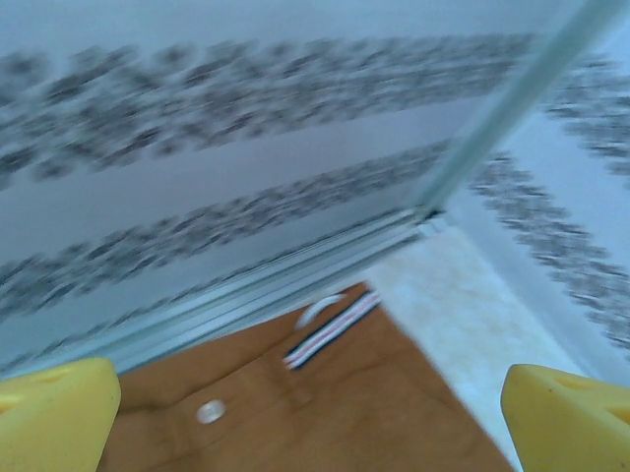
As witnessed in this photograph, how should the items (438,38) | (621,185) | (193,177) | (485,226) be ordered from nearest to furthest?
(193,177), (438,38), (621,185), (485,226)

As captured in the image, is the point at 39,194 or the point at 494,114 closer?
the point at 39,194

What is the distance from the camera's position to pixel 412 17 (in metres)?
0.25

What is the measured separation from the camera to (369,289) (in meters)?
0.42

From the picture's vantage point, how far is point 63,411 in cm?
7.6

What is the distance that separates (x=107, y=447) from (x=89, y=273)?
0.12 metres

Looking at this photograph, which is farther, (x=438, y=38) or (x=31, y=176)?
(x=438, y=38)

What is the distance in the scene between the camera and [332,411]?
335mm

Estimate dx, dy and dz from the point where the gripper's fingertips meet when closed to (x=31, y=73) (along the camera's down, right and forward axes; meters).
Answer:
(-0.100, -0.111, 0.059)

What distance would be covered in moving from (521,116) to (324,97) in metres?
0.30

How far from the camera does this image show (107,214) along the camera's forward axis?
24.0 cm

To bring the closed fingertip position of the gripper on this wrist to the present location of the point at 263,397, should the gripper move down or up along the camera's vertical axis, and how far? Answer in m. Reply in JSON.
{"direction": "down", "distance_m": 0.097}

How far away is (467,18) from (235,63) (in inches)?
7.63

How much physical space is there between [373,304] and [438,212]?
21.8 centimetres

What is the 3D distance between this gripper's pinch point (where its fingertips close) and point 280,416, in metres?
0.25

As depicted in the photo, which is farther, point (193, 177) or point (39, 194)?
point (193, 177)

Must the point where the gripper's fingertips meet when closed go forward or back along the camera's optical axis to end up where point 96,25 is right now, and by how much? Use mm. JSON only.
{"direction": "forward", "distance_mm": 58}

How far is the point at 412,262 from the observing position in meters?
0.47

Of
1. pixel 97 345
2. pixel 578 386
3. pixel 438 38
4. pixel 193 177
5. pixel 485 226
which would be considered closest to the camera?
pixel 578 386

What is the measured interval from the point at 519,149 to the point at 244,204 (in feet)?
1.14

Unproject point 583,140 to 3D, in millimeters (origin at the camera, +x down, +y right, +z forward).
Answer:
(-106, 292, 407)

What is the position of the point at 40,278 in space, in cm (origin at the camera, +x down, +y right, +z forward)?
(2.6, -17.6, 25.2)

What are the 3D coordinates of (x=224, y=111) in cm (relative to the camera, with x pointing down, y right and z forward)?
(-7.5, -4.9, 22.7)

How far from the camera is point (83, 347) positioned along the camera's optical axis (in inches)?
13.57

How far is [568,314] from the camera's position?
18.77 inches

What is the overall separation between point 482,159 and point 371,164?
7.60 inches

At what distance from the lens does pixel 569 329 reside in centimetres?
47.8
